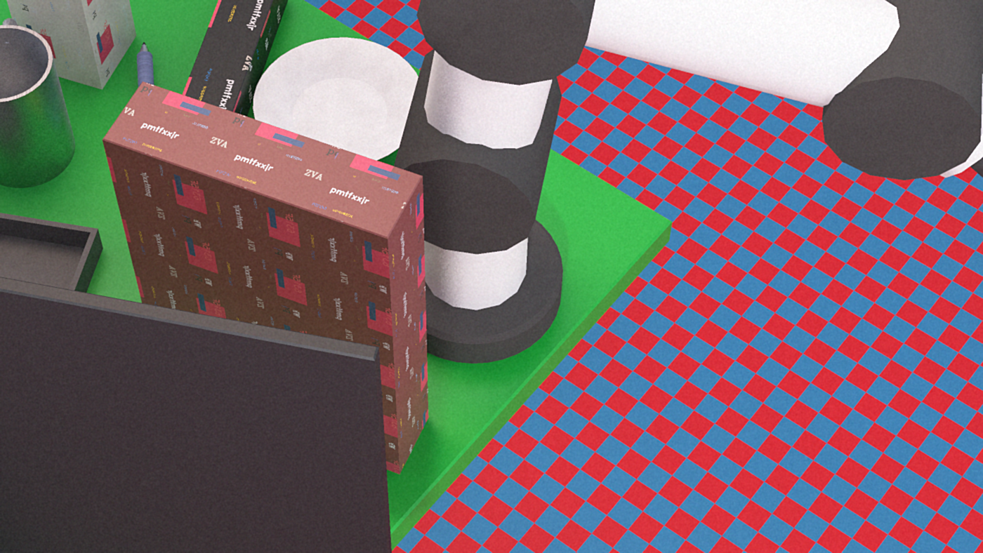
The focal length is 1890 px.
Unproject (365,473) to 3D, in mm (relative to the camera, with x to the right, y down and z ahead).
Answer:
(-64, 100, 962)

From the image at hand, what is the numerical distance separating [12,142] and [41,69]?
7.2cm

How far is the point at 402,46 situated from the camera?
2793 millimetres

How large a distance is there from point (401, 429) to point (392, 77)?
0.37 m

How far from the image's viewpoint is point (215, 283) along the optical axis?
4.159 feet

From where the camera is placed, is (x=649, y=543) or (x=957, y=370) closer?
(x=649, y=543)

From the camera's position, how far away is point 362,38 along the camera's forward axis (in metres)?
1.63

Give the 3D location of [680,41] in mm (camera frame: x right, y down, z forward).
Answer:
(119, -148, 1185)

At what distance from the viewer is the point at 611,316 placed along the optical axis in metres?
2.52

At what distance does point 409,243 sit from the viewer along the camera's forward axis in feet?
3.91

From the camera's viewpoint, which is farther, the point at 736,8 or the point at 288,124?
the point at 288,124

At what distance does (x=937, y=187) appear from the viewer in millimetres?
2656

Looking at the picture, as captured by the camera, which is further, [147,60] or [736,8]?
[147,60]

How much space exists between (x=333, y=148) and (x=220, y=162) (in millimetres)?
71

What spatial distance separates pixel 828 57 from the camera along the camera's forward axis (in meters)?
1.22

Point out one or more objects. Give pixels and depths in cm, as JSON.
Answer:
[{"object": "mug", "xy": [31, 112], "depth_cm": 146.3}, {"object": "box", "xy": [276, 236], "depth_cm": 119.0}]

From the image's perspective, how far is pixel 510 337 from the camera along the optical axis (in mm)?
1414

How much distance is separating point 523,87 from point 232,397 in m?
0.37
